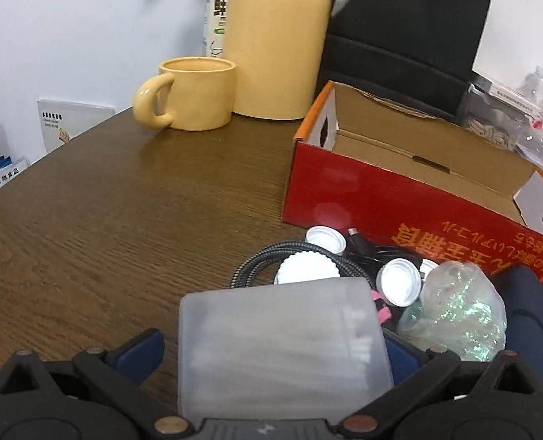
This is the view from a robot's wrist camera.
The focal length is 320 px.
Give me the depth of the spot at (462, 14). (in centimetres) The camera is 35.2 centimetres from the spot at (462, 14).
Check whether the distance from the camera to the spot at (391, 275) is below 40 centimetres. yep
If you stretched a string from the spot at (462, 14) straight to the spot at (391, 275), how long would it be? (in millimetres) 446 millimetres or so.
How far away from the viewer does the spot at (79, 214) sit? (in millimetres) Somewhere near 231 millimetres.
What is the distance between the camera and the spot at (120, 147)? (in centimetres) Estimated at 32.5 centimetres.
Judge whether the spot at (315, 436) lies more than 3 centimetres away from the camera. yep
